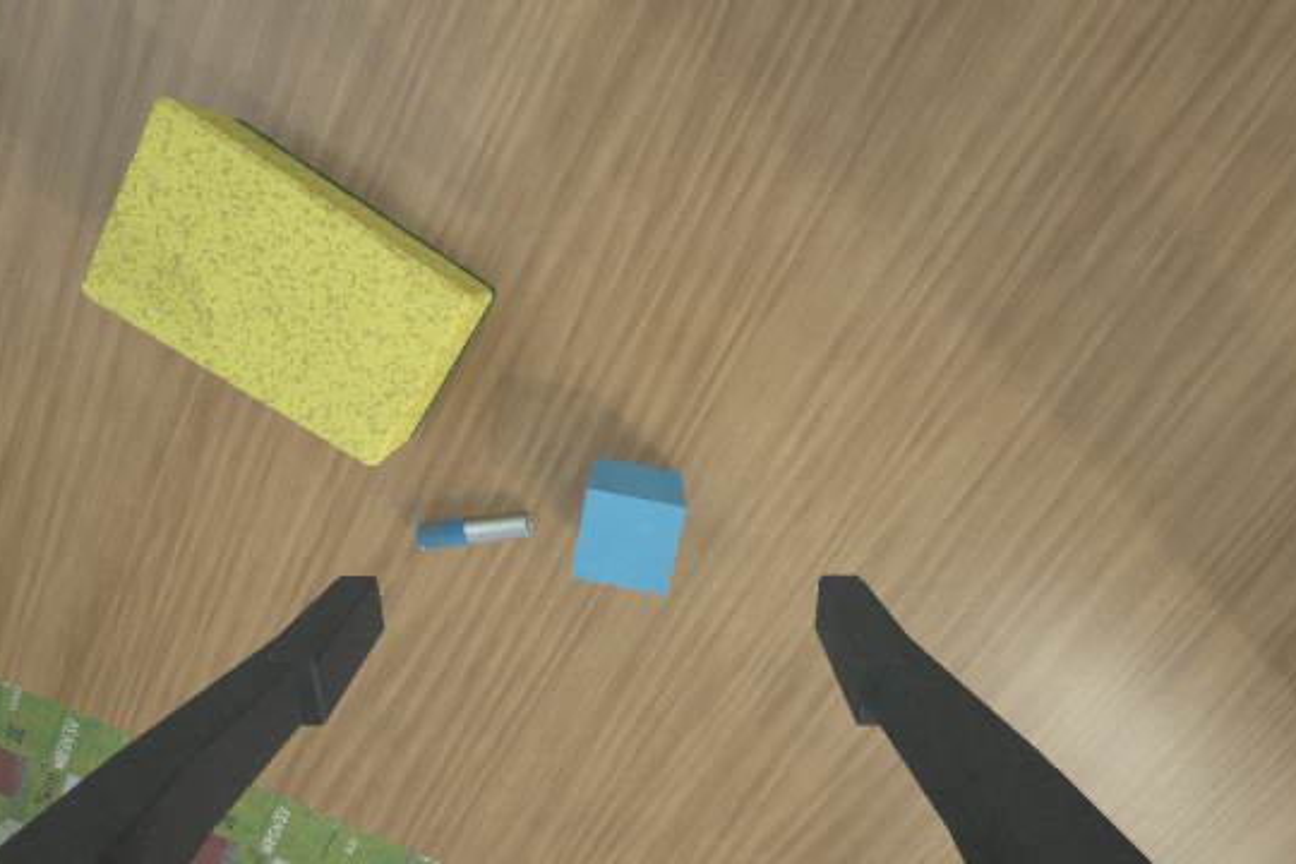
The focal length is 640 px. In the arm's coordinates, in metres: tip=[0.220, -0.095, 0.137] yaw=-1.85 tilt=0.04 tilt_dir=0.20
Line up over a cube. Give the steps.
Cube: at (630, 526)
Spot straight below the gripper: (614, 498)
Offset right in the picture ≈ 0.006 m
Offset up in the picture ≈ -0.011 m
Picture right, in the arm's axes = (cos(yaw), sin(yaw)) = (cos(-1.85), sin(-1.85)) = (-0.276, -0.961)
Picture up, in the arm's axes = (-sin(yaw), cos(yaw)) = (0.961, -0.276)
Move = offset right * picture right + offset up * picture up = 0.006 * (-0.276, -0.961) + (-0.011) * (0.961, -0.276) = (-0.012, -0.003) m
Target = tip + move = (0.220, -0.095) + (-0.012, -0.003) = (0.208, -0.098) m
Length of the move = sqrt((-0.012)^2 + (-0.003)^2) = 0.012 m
Lined up before the move (within 0.02 m)? 0.012 < 0.02, so yes
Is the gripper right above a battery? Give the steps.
Battery: at (474, 529)
Spot straight below the gripper: (614, 498)
Offset right in the picture ≈ -0.056 m
Offset up in the picture ≈ -0.022 m
Picture right, in the arm's axes = (cos(yaw), sin(yaw)) = (cos(-1.85), sin(-1.85)) = (-0.276, -0.961)
Picture up, in the arm's axes = (-sin(yaw), cos(yaw)) = (0.961, -0.276)
Move = offset right * picture right + offset up * picture up = -0.056 * (-0.276, -0.961) + (-0.022) * (0.961, -0.276) = (-0.006, 0.060) m
Target = tip + move = (0.220, -0.095) + (-0.006, 0.060) = (0.214, -0.035) m
Length of the move = sqrt((-0.006)^2 + 0.060^2) = 0.060 m
Lined up (within 0.02 m)? 0.060 >= 0.02, so no
